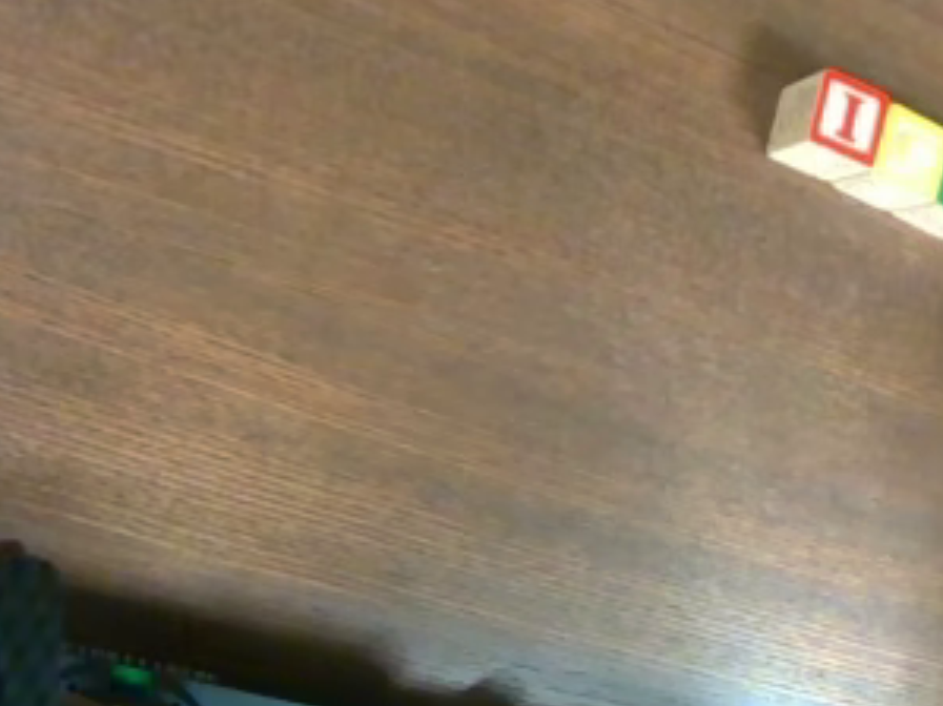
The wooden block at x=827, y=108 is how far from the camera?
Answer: 379 mm.
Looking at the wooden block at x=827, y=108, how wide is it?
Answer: 39 mm.
